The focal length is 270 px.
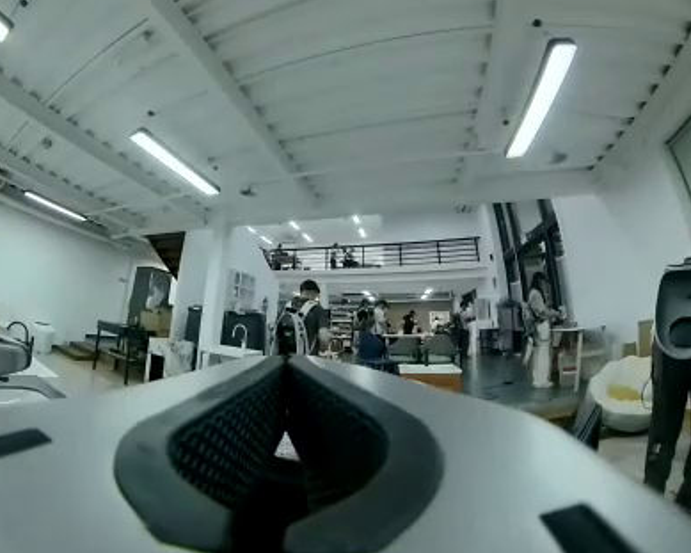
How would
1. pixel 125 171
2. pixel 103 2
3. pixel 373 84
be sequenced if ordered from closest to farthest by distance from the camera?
pixel 103 2 → pixel 373 84 → pixel 125 171

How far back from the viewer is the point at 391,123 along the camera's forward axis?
2.14 meters

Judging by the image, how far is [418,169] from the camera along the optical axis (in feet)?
9.59

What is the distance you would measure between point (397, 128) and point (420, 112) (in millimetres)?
269

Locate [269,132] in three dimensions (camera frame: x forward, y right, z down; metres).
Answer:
(2.080, -0.656, -1.274)

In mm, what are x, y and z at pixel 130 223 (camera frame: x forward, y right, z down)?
(3576, -3620, -773)

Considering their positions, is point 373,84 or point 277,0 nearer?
point 277,0

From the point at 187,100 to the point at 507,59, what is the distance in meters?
2.47

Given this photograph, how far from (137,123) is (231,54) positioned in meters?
1.33

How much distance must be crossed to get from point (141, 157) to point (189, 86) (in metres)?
1.42

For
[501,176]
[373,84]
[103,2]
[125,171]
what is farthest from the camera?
[501,176]

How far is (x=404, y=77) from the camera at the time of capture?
1.63 m

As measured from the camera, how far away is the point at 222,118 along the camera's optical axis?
74.53 inches

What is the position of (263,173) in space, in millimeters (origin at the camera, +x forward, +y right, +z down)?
(2851, -938, -1192)

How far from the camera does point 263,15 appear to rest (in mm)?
1046

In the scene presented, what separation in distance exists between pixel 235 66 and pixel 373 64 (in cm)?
99.3

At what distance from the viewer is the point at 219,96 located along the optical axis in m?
1.48

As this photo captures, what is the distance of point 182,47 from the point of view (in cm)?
102.9

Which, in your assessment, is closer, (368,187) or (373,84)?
(373,84)

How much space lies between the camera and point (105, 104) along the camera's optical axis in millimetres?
1443

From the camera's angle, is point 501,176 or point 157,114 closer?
point 157,114

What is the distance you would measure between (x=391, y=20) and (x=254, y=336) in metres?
3.79

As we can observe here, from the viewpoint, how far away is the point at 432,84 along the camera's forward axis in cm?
169.2
